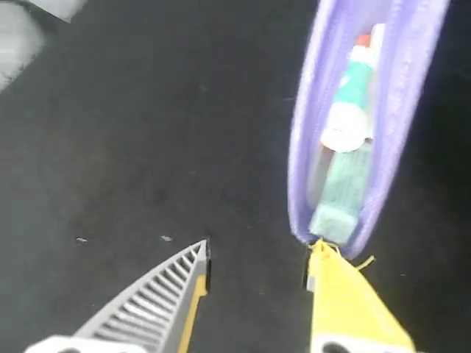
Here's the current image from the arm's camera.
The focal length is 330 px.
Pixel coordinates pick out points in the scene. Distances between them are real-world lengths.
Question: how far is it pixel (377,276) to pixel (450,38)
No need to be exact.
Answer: approximately 0.22 meters

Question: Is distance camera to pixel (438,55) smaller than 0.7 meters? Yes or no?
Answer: yes

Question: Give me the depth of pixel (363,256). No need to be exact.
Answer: approximately 0.29 meters

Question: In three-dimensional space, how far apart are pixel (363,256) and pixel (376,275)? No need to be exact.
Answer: approximately 0.02 meters

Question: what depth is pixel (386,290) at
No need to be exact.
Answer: approximately 0.28 meters

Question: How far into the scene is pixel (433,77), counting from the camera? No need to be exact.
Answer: approximately 0.29 meters

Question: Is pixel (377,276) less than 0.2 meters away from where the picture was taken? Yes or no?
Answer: no

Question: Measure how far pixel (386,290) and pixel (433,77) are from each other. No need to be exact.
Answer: approximately 0.19 meters

